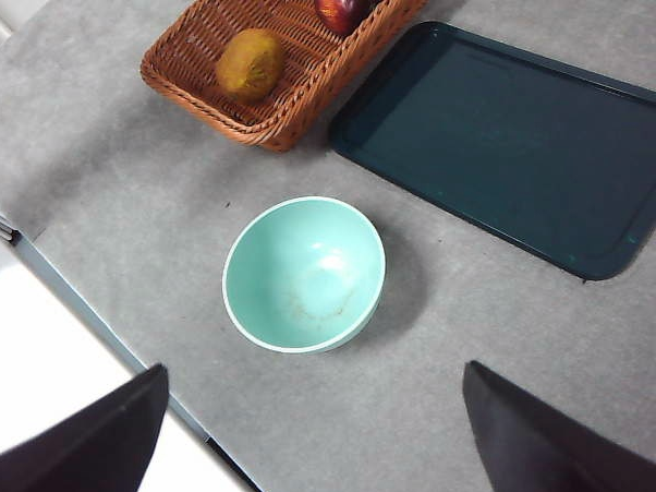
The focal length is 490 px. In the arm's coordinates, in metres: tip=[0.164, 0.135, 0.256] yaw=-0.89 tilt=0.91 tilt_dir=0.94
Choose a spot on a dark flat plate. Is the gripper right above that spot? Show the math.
Dark flat plate: at (503, 135)
Going straight down, the gripper lands at: (426, 474)
Offset right in the picture ≈ 0.088 m
Offset up in the picture ≈ 0.252 m
Picture right, in the arm's axes = (cos(yaw), sin(yaw)) = (cos(-0.89), sin(-0.89)) = (0.629, -0.777)
Picture up, in the arm's axes = (-sin(yaw), cos(yaw)) = (0.777, 0.629)
Move = offset right * picture right + offset up * picture up = 0.088 * (0.629, -0.777) + 0.252 * (0.777, 0.629) = (0.251, 0.090) m
Target = tip + move = (0.164, 0.135) + (0.251, 0.090) = (0.415, 0.225) m
Length of the move = sqrt(0.251^2 + 0.090^2) = 0.267 m
Lined up (within 0.02 m)? 0.267 >= 0.02, so no
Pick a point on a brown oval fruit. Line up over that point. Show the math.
Brown oval fruit: at (250, 64)
Going straight down, the gripper lands at: (426, 474)
Offset right in the picture ≈ -0.118 m
Offset up in the picture ≈ 0.337 m
Picture right, in the arm's axes = (cos(yaw), sin(yaw)) = (cos(-0.89), sin(-0.89)) = (0.629, -0.777)
Picture up, in the arm's axes = (-sin(yaw), cos(yaw)) = (0.777, 0.629)
Move = offset right * picture right + offset up * picture up = -0.118 * (0.629, -0.777) + 0.337 * (0.777, 0.629) = (0.188, 0.304) m
Target = tip + move = (0.164, 0.135) + (0.188, 0.304) = (0.352, 0.439) m
Length of the move = sqrt(0.188^2 + 0.304^2) = 0.357 m
Lined up before the move (within 0.02 m)? 0.357 >= 0.02, so no
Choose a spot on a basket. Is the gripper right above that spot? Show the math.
Basket: at (276, 66)
Going straight down, the gripper lands at: (426, 474)
Offset right in the picture ≈ -0.098 m
Offset up in the picture ≈ 0.347 m
Picture right, in the arm's axes = (cos(yaw), sin(yaw)) = (cos(-0.89), sin(-0.89)) = (0.629, -0.777)
Picture up, in the arm's axes = (-sin(yaw), cos(yaw)) = (0.777, 0.629)
Move = offset right * picture right + offset up * picture up = -0.098 * (0.629, -0.777) + 0.347 * (0.777, 0.629) = (0.208, 0.294) m
Target = tip + move = (0.164, 0.135) + (0.208, 0.294) = (0.372, 0.429) m
Length of the move = sqrt(0.208^2 + 0.294^2) = 0.360 m
Lined up (within 0.02 m)? 0.360 >= 0.02, so no
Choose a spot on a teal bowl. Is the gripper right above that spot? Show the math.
Teal bowl: at (305, 274)
Going straight down, the gripper lands at: (426, 474)
Offset right in the picture ≈ -0.081 m
Offset up in the picture ≈ 0.149 m
Picture right, in the arm's axes = (cos(yaw), sin(yaw)) = (cos(-0.89), sin(-0.89)) = (0.629, -0.777)
Picture up, in the arm's axes = (-sin(yaw), cos(yaw)) = (0.777, 0.629)
Move = offset right * picture right + offset up * picture up = -0.081 * (0.629, -0.777) + 0.149 * (0.777, 0.629) = (0.065, 0.157) m
Target = tip + move = (0.164, 0.135) + (0.065, 0.157) = (0.229, 0.292) m
Length of the move = sqrt(0.065^2 + 0.157^2) = 0.170 m
Lined up (within 0.02 m)? 0.170 >= 0.02, so no
